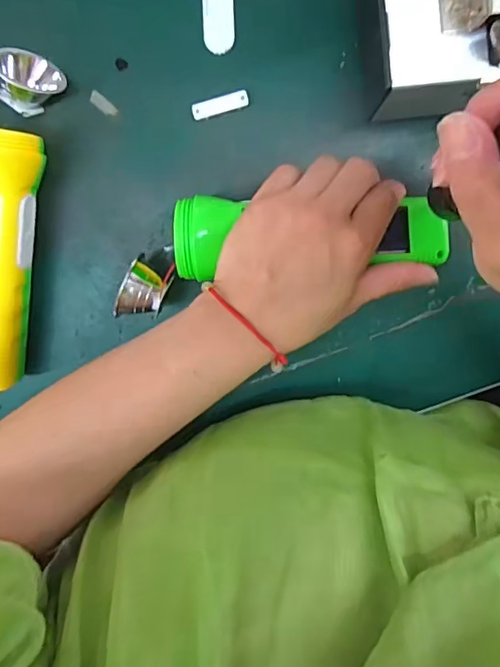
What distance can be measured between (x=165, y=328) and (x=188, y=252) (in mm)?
46

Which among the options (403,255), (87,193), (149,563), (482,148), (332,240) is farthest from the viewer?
(87,193)

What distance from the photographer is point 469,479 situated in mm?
259

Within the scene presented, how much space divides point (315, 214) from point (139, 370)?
12.6cm

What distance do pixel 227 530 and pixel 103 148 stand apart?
0.820 ft

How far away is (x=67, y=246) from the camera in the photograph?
0.349 metres

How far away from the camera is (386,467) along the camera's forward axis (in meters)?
0.262

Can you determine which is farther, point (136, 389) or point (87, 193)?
point (87, 193)

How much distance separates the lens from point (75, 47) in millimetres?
320

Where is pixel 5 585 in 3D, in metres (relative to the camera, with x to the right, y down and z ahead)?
(-0.100, 0.100, 0.231)

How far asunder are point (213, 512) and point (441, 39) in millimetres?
253

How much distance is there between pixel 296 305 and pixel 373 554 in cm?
11.8

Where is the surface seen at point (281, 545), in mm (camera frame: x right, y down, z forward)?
(14, 86, 229)

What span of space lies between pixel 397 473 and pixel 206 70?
27.0 centimetres

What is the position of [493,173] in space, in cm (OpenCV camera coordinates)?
(8.6, -5.7, 16.8)

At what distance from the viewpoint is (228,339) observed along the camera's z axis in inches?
10.59

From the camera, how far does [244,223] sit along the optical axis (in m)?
0.273

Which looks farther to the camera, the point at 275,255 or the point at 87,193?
the point at 87,193

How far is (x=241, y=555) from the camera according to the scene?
0.223 meters

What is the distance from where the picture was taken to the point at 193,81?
1.041 ft

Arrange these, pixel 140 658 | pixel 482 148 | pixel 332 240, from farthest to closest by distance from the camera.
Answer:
pixel 332 240, pixel 140 658, pixel 482 148

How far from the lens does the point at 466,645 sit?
19.4cm

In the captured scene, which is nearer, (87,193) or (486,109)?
(486,109)
